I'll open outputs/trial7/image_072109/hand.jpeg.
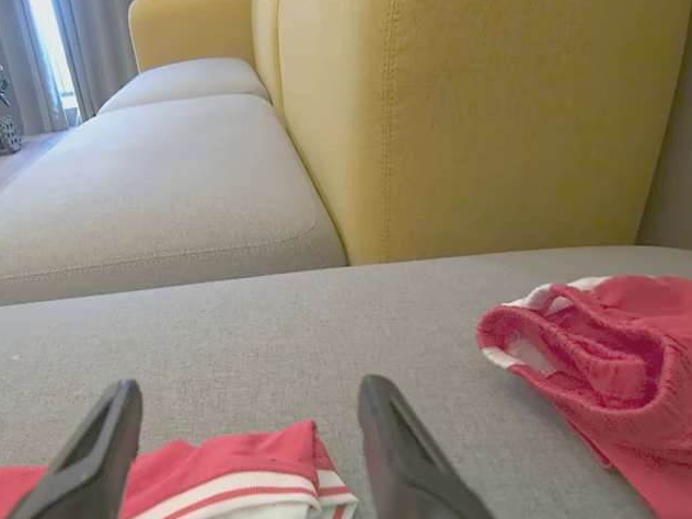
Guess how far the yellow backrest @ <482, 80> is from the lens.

Roughly 56.2 cm.

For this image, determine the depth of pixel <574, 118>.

Roughly 59.1 cm.

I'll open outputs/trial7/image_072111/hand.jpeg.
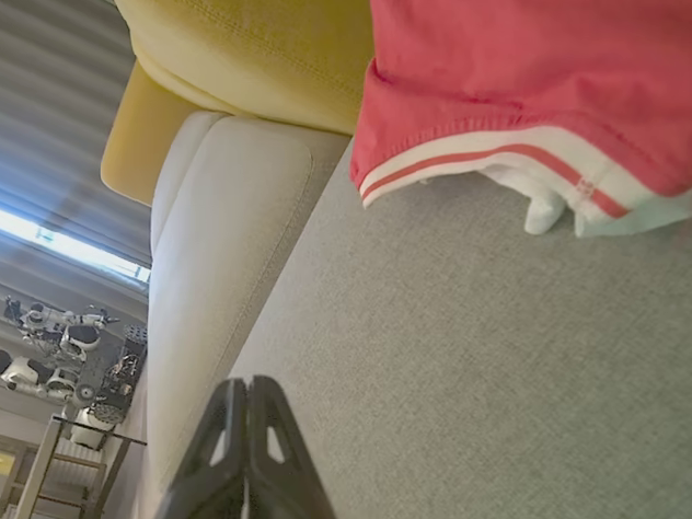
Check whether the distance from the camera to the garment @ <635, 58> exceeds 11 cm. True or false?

True.

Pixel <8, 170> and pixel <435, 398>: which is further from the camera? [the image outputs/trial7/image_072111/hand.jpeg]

Pixel <8, 170>.

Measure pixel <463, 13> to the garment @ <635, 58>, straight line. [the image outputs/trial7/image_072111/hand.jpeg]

Roughly 7.8 cm.

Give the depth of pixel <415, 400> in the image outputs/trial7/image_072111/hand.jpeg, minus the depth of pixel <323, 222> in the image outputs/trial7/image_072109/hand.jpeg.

-48.4 cm.

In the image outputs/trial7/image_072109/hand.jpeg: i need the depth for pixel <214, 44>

Roughly 271.8 cm.

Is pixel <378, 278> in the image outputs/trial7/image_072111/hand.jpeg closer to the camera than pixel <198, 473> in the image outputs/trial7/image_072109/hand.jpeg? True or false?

False.

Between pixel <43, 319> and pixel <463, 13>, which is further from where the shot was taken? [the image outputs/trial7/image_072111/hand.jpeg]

Pixel <43, 319>.

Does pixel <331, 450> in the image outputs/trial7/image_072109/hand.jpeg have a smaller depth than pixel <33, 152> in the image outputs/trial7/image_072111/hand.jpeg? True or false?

True.

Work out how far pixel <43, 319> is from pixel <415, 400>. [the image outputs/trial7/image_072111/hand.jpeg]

Roughly 375.9 cm.

